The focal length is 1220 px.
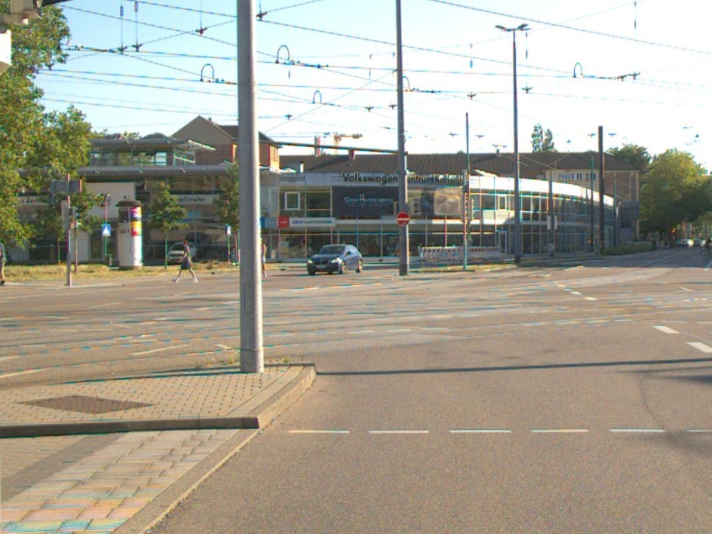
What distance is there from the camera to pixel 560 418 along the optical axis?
36.5ft

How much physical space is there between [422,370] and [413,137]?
40269mm

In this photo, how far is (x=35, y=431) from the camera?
1010 cm

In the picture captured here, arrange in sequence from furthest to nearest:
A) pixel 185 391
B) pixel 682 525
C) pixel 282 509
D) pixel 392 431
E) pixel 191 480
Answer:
1. pixel 185 391
2. pixel 392 431
3. pixel 191 480
4. pixel 282 509
5. pixel 682 525

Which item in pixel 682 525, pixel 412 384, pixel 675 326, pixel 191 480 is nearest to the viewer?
pixel 682 525

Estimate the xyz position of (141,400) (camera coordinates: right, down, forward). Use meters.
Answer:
(-1.98, 1.18, 11.61)

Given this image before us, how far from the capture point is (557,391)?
13.2 metres

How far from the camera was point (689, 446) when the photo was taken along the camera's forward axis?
31.6 feet

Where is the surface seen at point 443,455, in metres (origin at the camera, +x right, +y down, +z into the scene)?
(0.65, 1.34, 9.06)

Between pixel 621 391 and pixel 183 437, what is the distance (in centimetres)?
544

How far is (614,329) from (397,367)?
6829 mm

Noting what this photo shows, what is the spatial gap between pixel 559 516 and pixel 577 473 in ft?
4.95

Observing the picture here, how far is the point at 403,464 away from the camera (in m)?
8.74

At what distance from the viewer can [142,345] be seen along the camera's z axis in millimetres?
19525

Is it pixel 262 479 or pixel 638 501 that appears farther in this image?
pixel 262 479

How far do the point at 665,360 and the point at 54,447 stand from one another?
943 cm

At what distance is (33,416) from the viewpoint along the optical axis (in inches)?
417

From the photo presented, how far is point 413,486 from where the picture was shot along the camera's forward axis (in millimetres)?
7807

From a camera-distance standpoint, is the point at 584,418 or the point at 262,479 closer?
the point at 262,479

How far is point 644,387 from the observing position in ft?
44.6

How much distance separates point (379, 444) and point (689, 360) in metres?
8.10

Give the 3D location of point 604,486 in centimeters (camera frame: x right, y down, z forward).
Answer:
(162, 137, 786)

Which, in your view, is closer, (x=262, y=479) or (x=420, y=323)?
(x=262, y=479)
